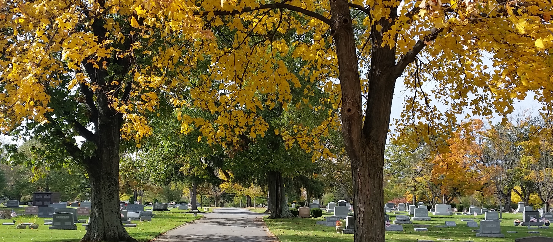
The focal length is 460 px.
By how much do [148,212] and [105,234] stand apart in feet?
50.8

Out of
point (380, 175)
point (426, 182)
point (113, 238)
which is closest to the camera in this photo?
point (380, 175)

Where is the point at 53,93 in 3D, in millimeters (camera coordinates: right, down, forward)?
(-6134, -757, 12323)

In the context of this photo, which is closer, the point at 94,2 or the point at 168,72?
the point at 94,2

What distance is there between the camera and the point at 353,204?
32.6 ft

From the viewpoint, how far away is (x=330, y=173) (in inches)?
1522

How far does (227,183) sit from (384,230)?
99.8 ft

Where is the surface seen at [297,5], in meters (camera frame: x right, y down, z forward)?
(0.53, -2.94, 11.84)

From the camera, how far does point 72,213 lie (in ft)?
66.3

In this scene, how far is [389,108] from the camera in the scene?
10.1 meters

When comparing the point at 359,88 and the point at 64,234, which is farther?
the point at 64,234

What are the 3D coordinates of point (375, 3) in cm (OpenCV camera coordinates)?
(181, -214, 862)

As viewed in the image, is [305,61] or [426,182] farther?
[426,182]

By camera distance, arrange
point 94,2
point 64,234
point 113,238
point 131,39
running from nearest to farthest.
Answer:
point 94,2 < point 131,39 < point 113,238 < point 64,234

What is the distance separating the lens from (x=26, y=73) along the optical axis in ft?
22.6

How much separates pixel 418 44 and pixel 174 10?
17.7 ft

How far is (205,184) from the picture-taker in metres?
50.9

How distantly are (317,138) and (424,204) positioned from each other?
46.4 meters

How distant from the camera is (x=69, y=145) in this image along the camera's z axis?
1402 cm

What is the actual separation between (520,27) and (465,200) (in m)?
69.0

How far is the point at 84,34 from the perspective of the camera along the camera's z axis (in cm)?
696

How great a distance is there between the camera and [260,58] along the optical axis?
37.7 feet

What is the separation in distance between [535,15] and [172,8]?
16.0ft
